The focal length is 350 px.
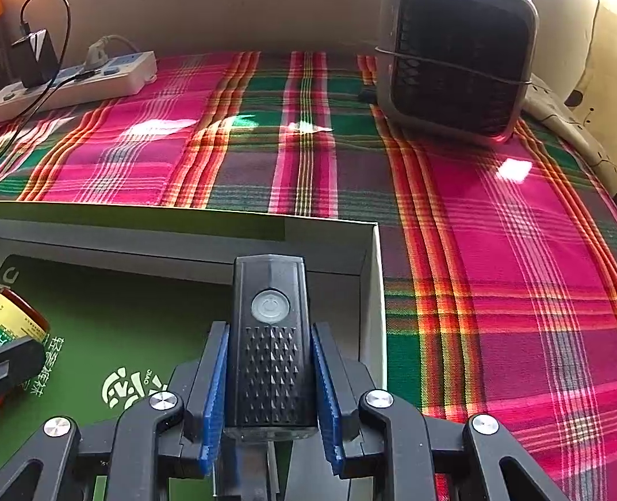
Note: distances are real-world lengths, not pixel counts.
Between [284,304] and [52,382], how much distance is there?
0.112 m

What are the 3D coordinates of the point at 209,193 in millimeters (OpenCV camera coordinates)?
(-59, -34, 203)

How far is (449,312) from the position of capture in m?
0.156

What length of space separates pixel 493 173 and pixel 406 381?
0.574ft

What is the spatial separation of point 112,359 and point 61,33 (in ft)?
1.801

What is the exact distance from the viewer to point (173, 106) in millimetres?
280

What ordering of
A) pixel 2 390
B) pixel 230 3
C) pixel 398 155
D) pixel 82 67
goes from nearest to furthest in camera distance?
pixel 2 390
pixel 398 155
pixel 82 67
pixel 230 3

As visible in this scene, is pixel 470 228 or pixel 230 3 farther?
pixel 230 3

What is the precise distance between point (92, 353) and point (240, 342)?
79mm

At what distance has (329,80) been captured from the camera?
1.055ft

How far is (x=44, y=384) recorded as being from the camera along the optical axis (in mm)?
117

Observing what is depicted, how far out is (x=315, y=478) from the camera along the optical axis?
10.7cm

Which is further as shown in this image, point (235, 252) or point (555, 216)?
point (555, 216)

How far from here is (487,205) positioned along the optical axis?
0.208m

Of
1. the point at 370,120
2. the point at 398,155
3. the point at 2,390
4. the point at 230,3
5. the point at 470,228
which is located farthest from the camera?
the point at 230,3

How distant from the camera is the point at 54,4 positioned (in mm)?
338

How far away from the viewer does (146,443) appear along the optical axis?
0.199ft

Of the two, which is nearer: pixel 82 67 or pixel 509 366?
pixel 509 366

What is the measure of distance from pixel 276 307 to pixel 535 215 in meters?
0.194

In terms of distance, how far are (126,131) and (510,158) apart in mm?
318

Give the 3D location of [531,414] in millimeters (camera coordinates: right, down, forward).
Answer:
(101, 72, 122)

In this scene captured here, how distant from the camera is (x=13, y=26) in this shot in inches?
13.83

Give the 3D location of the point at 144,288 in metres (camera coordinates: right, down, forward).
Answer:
(-0.077, 0.019, 0.155)
